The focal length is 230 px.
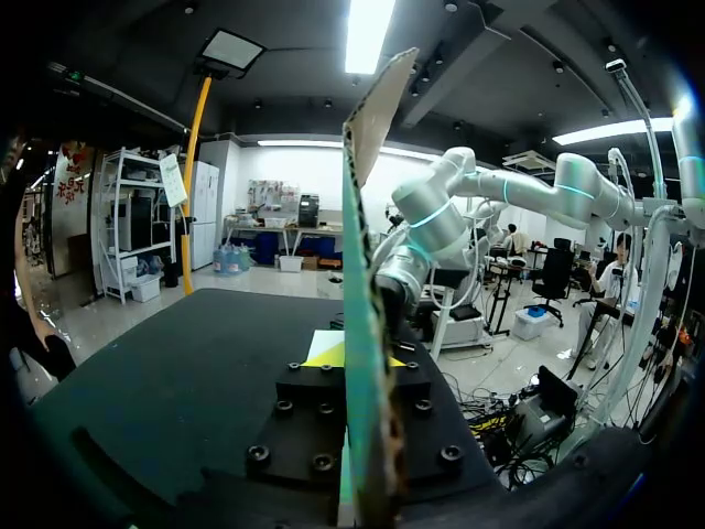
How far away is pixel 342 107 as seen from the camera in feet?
13.569

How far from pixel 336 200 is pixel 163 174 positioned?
4.170m

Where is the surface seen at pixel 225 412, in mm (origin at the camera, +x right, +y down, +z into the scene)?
(-176, 211, 229)

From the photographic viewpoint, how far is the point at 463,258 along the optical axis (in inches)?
72.58

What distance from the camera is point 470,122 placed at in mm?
3885

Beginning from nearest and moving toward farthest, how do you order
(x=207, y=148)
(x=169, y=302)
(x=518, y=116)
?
(x=169, y=302)
(x=518, y=116)
(x=207, y=148)

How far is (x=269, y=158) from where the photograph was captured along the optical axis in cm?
462.6

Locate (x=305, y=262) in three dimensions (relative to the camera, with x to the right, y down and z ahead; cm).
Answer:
(-89.7, 8.3, 423.6)

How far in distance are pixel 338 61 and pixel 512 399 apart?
428.2 centimetres

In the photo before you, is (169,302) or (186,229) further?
(169,302)

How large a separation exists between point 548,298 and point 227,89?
621.3cm

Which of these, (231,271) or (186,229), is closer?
(186,229)

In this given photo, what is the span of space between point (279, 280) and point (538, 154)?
5059mm

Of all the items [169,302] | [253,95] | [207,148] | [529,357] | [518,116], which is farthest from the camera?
[207,148]

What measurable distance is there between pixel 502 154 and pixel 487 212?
15.323 ft

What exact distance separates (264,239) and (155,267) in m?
2.246

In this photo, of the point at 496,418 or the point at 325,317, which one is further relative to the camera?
the point at 496,418

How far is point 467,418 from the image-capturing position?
3.131ft

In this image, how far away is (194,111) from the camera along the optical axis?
2.950 meters

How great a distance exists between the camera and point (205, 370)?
0.997ft

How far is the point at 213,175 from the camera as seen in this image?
374.4cm

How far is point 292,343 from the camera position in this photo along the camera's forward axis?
0.447 metres

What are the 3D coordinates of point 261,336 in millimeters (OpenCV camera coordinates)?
(-200, 169, 454)
